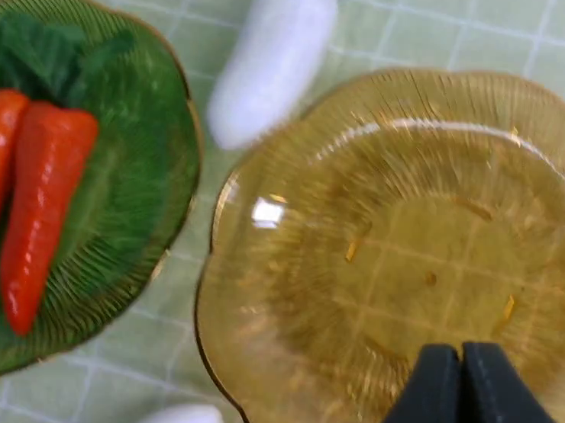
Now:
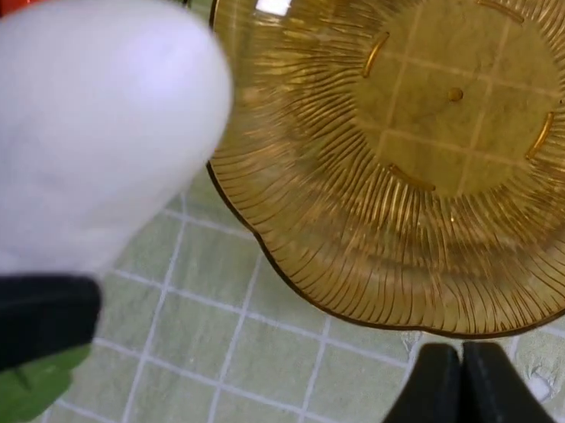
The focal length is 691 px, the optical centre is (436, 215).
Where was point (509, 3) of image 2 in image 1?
[479, 203]
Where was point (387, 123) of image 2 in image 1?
[366, 302]
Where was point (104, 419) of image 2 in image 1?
out of view
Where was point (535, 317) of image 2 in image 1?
out of view
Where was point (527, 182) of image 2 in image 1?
hidden
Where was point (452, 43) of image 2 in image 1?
[427, 233]
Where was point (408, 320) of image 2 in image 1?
out of view
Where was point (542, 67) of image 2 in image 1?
[506, 257]
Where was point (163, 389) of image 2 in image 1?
out of view
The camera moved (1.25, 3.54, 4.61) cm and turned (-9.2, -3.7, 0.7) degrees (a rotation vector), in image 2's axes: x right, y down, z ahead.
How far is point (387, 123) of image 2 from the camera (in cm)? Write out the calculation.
Same point in image 1: (366, 302)
Lens distortion: small
Corrected for the turn = (366, 302) rotated by (9.2, 3.7, -0.7) degrees = (412, 191)
Disparity in y = 191 - 123 = 68 px
Pixels from centre = 191 - 215 = -24 px
Depth = (focal length * move down - pixels from centre * move ahead) / disparity = (691 * 3.54 - (-24) * 4.61) / 68 = (2446.14 - (-110.64)) / 68 = 2556.78 / 68 = 37.6 cm
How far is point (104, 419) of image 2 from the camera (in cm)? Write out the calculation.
Same point in image 1: out of view, so can't triangulate
Estimated depth ~ 38.4 cm
